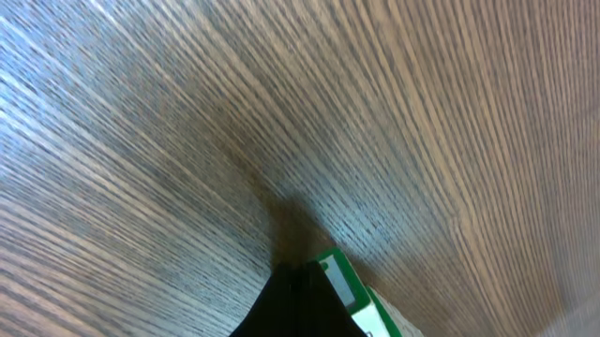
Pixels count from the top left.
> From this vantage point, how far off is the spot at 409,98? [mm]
103
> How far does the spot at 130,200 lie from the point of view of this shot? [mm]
89
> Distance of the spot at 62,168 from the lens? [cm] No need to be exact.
8
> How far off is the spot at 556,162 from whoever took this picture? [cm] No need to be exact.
14
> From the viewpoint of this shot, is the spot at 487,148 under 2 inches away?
no
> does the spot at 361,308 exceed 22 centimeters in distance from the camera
no
